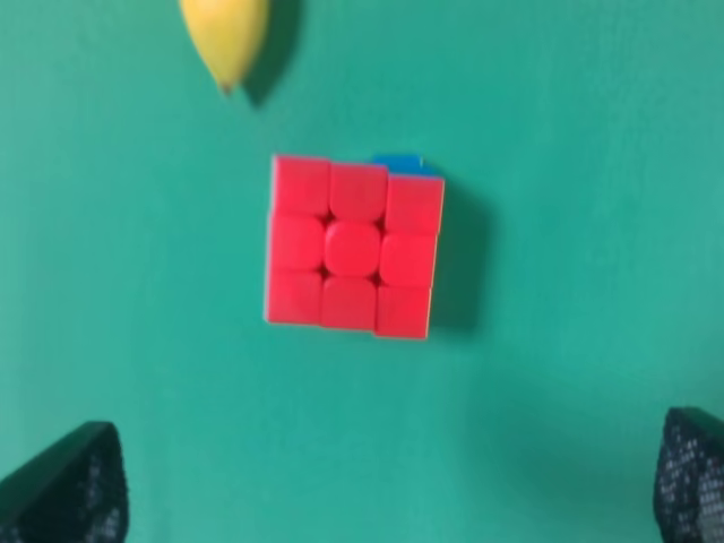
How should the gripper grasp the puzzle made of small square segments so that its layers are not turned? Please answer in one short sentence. It should close gently and squarely on two opposite sides, keeping the layers aligned.
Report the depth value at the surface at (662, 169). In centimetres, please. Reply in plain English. Looks like 30.4 cm.
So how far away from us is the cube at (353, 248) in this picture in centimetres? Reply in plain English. About 24.0 cm.
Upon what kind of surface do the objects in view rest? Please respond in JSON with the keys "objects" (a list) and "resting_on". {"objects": ["puzzle cube", "yellow object with a pointed tip"], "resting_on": "flat green surface"}
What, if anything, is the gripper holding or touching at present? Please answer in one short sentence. The gripper does not appear to be holding or touching anything, as its dark fingers are wide apart.
